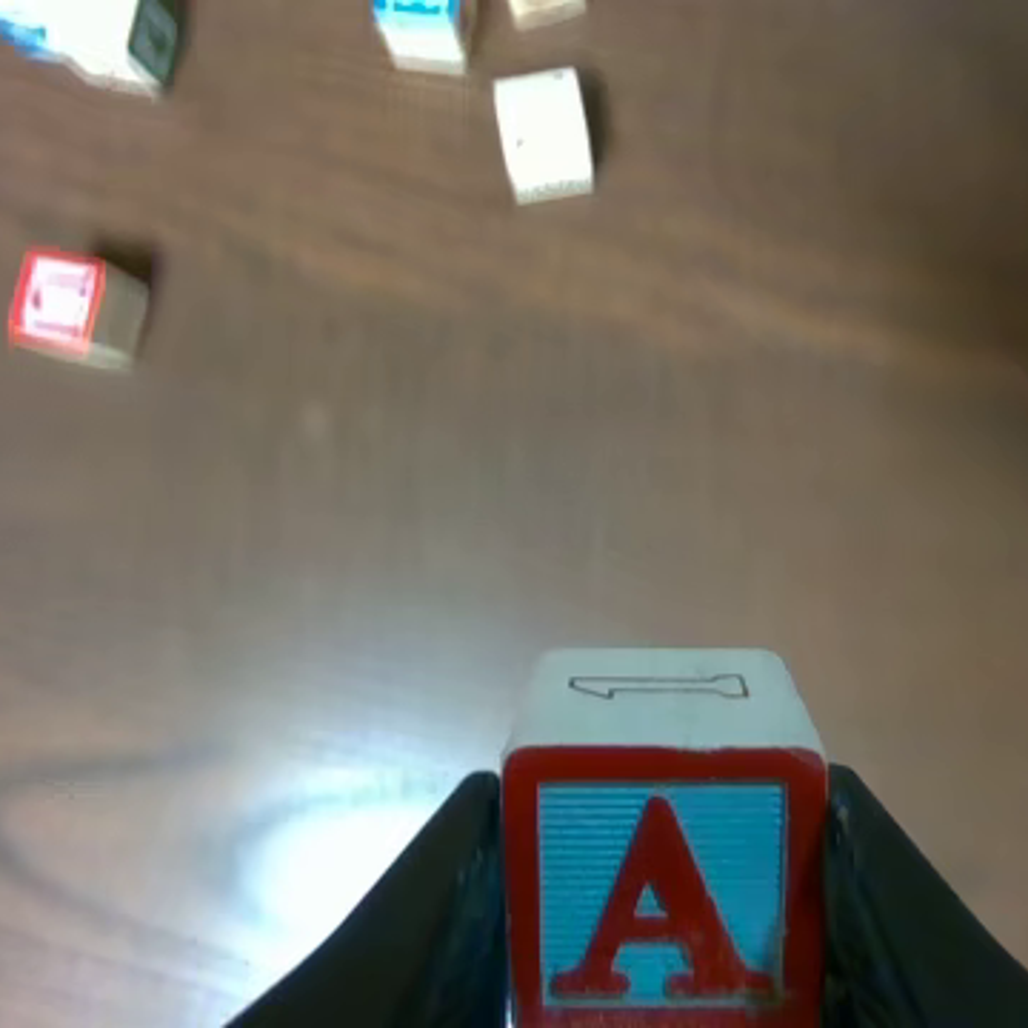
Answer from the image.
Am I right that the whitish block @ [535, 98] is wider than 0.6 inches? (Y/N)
Y

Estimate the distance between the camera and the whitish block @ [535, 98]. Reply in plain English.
In camera coordinates, the whitish block @ [535, 98] has a depth of 13.1 inches.

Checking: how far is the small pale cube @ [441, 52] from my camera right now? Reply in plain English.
The camera sees the small pale cube @ [441, 52] at a depth of 14.0 inches.

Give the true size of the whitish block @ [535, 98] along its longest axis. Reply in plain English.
The longest visible dimension of the whitish block @ [535, 98] is 1.8 inches.

